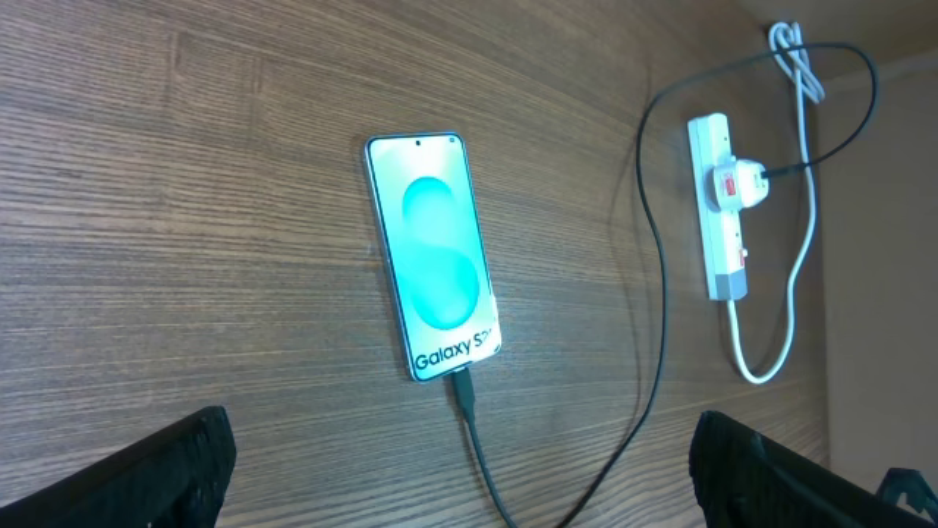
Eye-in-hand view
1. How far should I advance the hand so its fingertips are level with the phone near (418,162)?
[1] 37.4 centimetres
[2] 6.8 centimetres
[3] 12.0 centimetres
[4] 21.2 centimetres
4
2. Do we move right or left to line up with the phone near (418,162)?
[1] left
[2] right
1
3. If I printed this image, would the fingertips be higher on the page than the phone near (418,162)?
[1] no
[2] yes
1
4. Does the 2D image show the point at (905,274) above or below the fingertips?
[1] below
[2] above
2
